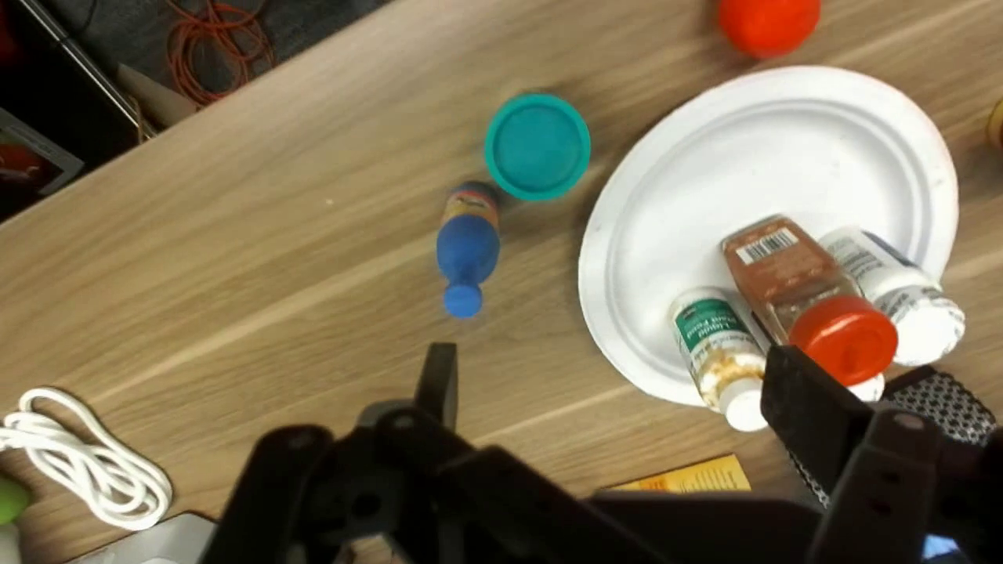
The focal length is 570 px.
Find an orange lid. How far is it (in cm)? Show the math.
Pixel: (844, 334)
Edges: (810, 307), (886, 368)
Size in pixels = sqrt((886 - 810)^2 + (368 - 307)^2) = 97 px
Real size ≈ 4.6 cm
Depth = focal length * real size / size in pixels = 570 * 4.6 / 97 = 27.0 cm
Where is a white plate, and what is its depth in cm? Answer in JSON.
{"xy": [805, 143], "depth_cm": 32.6}
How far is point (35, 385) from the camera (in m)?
0.416
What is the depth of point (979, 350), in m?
0.396
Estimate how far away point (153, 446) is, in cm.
44.5
